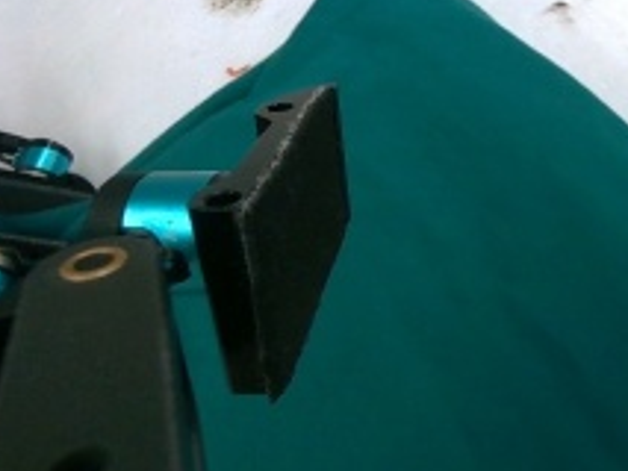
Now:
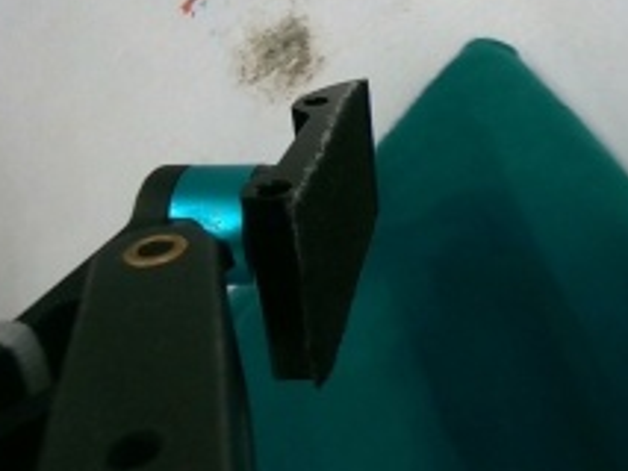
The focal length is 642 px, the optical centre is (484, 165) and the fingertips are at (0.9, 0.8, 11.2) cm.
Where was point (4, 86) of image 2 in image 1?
[28, 46]
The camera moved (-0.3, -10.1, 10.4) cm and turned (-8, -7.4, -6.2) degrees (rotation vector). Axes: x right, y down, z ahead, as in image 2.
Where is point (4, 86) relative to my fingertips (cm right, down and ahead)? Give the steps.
Match in image 1: (28, 46)
Lens distortion: small
With the camera's turn undone = (28, 46) rotated by (8, 7.4, 6.2) degrees = (147, -80)
Disparity in y = -80 − 86 = -166 px
Pixels from centre = -80 − 165 = -245 px
Depth = (focal length × move down − pixels from centre × move ahead) / disparity = (642 × (-10.1) − (-245) × 10.4) / (-166) = (-6484.2 − (-2548)) / (-166) = -3936.2 / (-166) = 23.7 cm
Right of the camera ≈ -17.9 cm
Down from the camera ≈ -3.0 cm
Offset = (right, down, depth) − fingertips = (-17.9, -3.0, 23.7) − (0.9, 0.8, 11.2) = (-18.8, -3.8, 12.5) cm
Between the fingers? no
